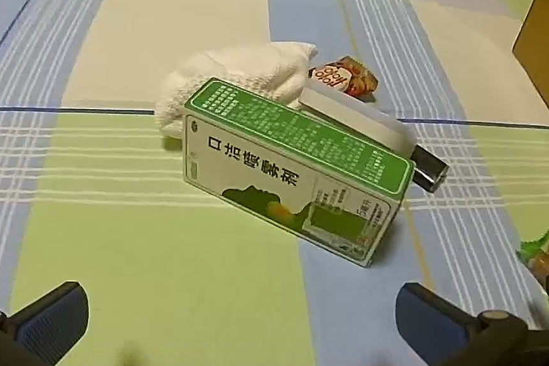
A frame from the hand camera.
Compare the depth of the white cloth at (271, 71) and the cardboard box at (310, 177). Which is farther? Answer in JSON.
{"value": "white cloth"}
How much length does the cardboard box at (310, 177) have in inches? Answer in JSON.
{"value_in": 4.4}
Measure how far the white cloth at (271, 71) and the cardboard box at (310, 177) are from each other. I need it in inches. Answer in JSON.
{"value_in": 3.0}
